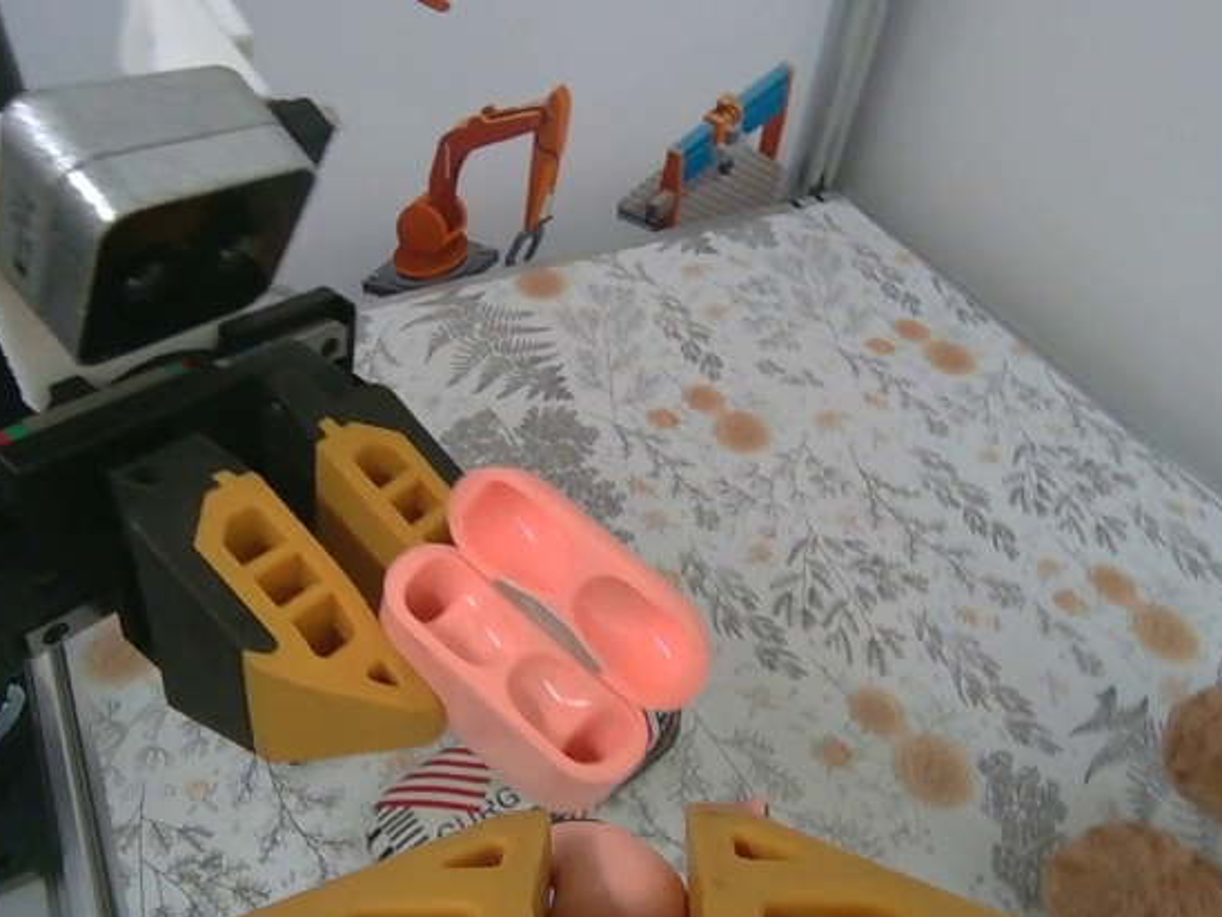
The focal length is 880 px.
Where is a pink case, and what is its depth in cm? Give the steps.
Pixel: (557, 724)
Opposite edges: (427, 546), (646, 732)
Apparent span = √((646 − 427)² + (732 − 546)²) = 287 px
True span ≈ 5.6 cm
Distance = focal length × true span / apparent span = 880 × 5.6 / 287 = 17.2 cm
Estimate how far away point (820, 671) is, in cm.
49.9
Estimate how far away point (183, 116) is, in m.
0.136
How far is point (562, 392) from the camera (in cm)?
63.0
